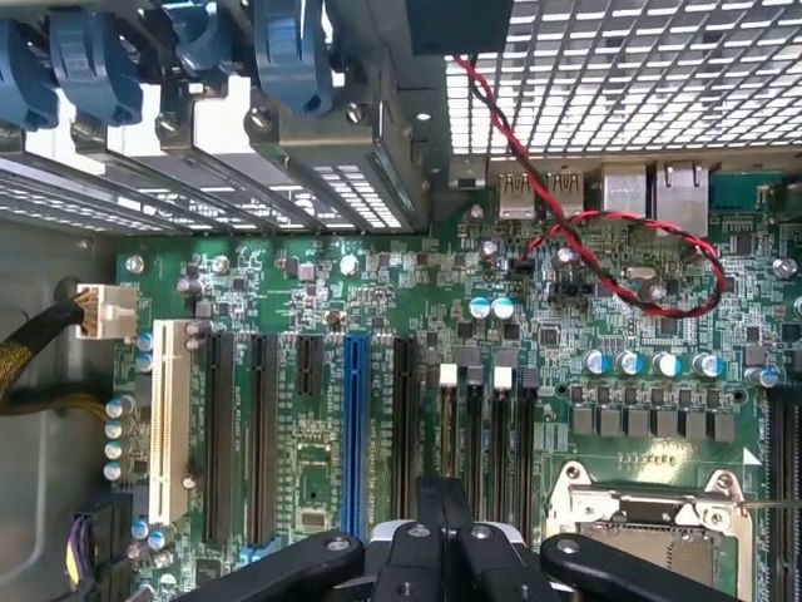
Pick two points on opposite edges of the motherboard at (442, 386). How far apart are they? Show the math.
Actual size ~ 27.7 cm
Endpoints: (116, 386), (784, 387)
Size in pixels = sqrt((784 - 116)**2 + (387 - 386)**2) = 668 px
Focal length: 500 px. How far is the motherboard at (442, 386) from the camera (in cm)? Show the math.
Depth = focal length * actual size / size in pixels = 500 * 27.7 / 668 = 20.7 cm
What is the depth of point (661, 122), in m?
0.138
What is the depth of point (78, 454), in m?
0.213
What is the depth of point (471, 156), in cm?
17.0
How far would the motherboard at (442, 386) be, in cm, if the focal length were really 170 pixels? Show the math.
Depth = focal length * actual size / size in pixels = 170 * 27.7 / 668 = 7.0 cm
